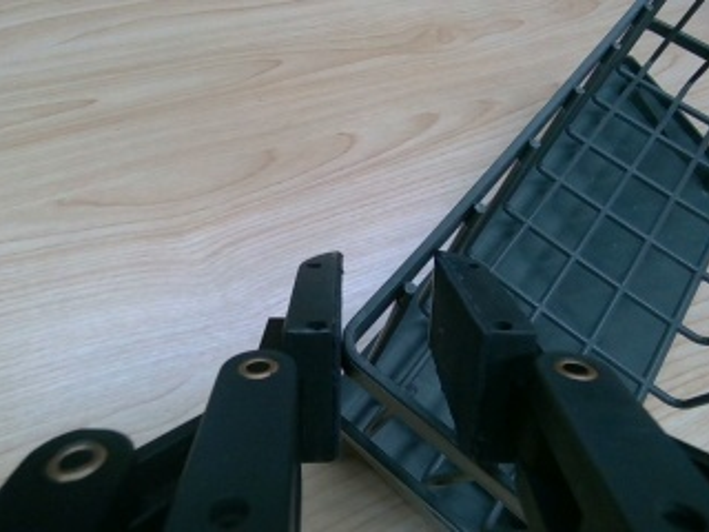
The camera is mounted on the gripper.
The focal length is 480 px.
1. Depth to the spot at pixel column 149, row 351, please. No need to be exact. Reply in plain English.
Somewhere near 18cm.
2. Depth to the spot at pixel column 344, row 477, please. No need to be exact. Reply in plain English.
Somewhere near 17cm.
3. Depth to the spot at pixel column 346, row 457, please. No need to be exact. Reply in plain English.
Somewhere near 18cm.
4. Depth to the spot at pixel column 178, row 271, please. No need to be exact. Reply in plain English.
Somewhere near 20cm.
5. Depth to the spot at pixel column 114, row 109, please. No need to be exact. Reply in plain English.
Somewhere near 23cm.
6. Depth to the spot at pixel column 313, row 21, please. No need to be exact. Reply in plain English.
Somewhere near 28cm.
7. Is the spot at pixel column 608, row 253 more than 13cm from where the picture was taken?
Yes.
